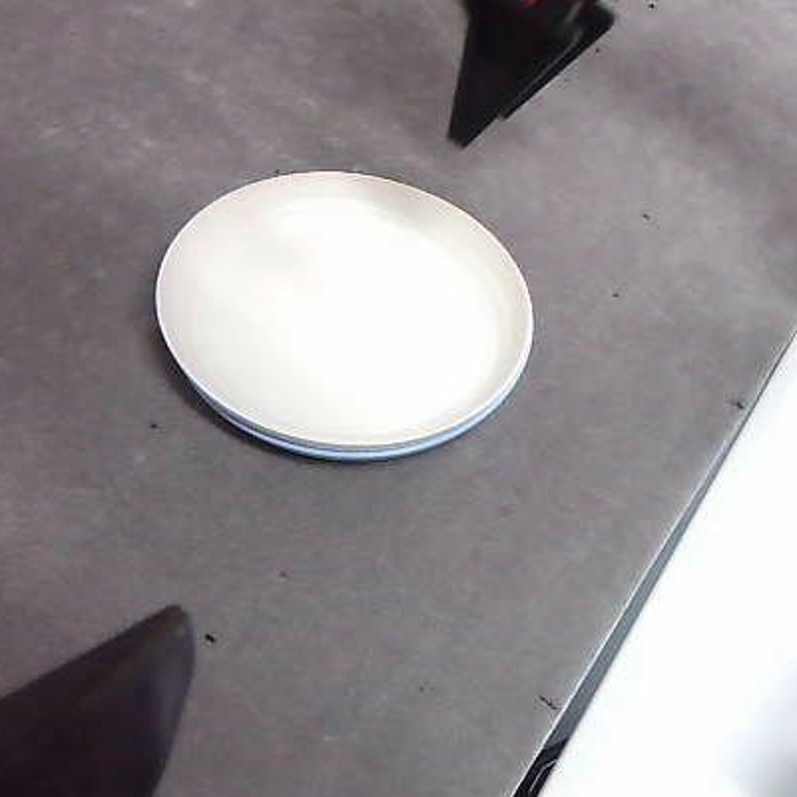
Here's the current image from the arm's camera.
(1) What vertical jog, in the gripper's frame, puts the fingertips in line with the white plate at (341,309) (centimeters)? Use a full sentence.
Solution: The gripper's vertical error to the white plate at (341,309), expressed in its own frame, is 5.9 cm down.
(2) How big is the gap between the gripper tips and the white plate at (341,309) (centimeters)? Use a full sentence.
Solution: Distance from the claw tips to the white plate at (341,309) is estimated at 42.9 cm.
